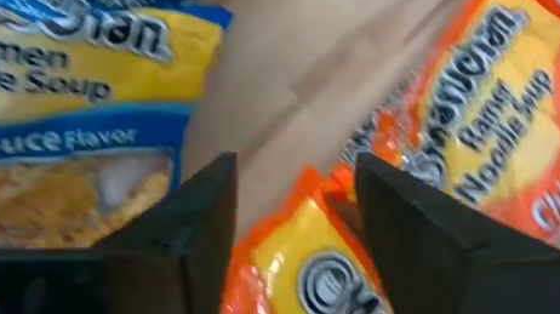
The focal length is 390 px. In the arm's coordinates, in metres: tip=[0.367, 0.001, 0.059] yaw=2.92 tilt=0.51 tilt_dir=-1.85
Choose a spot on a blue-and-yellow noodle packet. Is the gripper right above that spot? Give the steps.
Blue-and-yellow noodle packet: pixel (35, 90)
Spot straight below the gripper: (280, 166)
Gap right in the image ≈ -0.084 m
Gap up in the image ≈ 0.026 m
Image right, in the arm's axes = (cos(yaw), sin(yaw)) = (cos(2.92), sin(2.92)) = (-0.976, 0.220)
Image up, in the arm's axes = (-sin(yaw), cos(yaw)) = (-0.220, -0.976)
Move = gap right × image right + gap up × image up = -0.084 × (-0.976, 0.220) + 0.026 × (-0.220, -0.976) = (0.076, -0.044) m
New position = tip + move = (0.367, 0.001) + (0.076, -0.044) = (0.443, -0.043) m
Distance to move = √(0.076² + (-0.044)²) = 0.088 m
Lined up (within 0.02 m)? 0.088 ≥ 0.02, so no
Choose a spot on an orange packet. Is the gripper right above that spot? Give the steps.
Orange packet: pixel (513, 126)
Spot straight below the gripper: (280, 166)
Gap right in the image ≈ 0.079 m
Gap up in the image ≈ 0.014 m
Image right, in the arm's axes = (cos(yaw), sin(yaw)) = (cos(2.92), sin(2.92)) = (-0.976, 0.220)
Image up, in the arm's axes = (-sin(yaw), cos(yaw)) = (-0.220, -0.976)
Move = gap right × image right + gap up × image up = 0.079 × (-0.976, 0.220) + 0.014 × (-0.220, -0.976) = (-0.080, 0.004) m
New position = tip + move = (0.367, 0.001) + (-0.080, 0.004) = (0.287, 0.005) m
Distance to move = √((-0.080)² + 0.004²) = 0.080 m
Lined up (within 0.02 m)? 0.080 ≥ 0.02, so no
